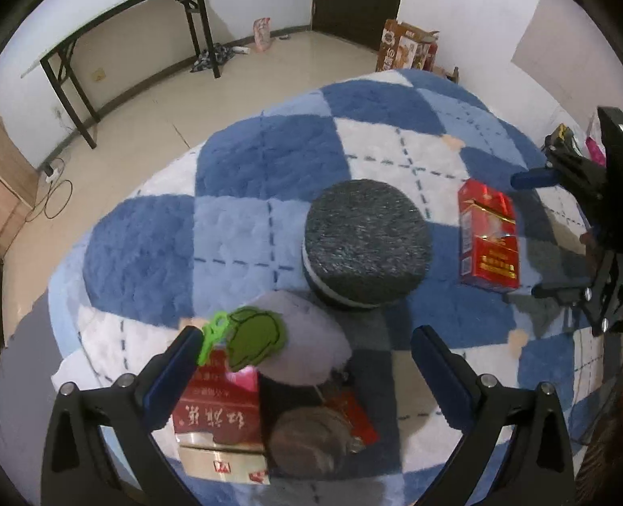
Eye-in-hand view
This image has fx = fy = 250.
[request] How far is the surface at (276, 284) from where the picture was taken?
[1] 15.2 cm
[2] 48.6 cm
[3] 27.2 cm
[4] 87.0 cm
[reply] 1
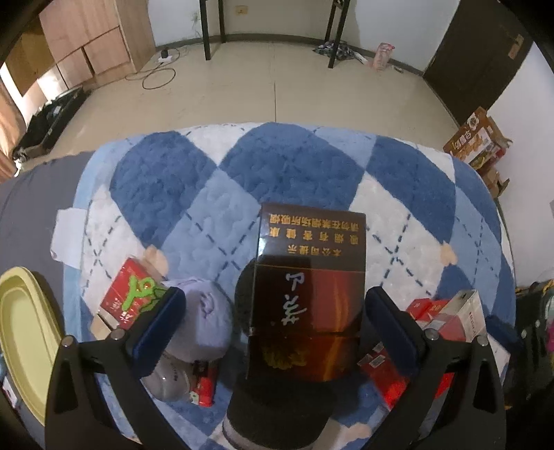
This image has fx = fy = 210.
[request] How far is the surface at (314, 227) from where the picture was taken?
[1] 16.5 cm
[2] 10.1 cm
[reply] 2
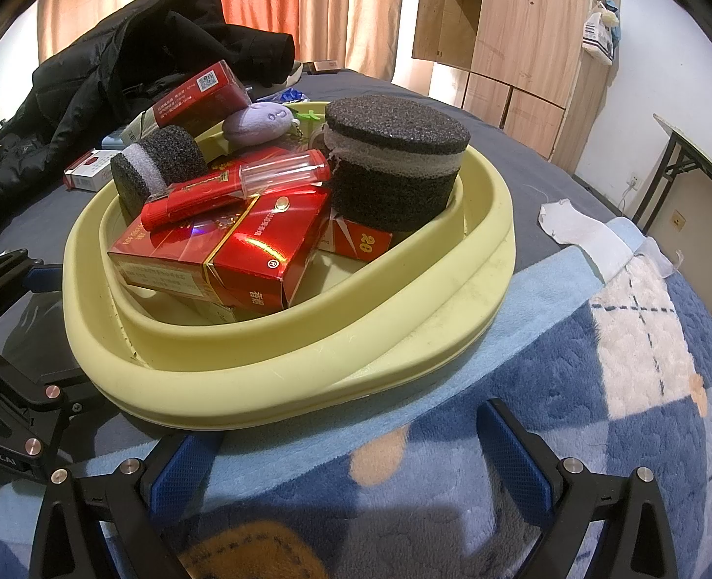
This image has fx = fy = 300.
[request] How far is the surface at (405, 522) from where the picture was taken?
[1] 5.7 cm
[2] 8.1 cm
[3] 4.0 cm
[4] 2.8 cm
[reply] 2
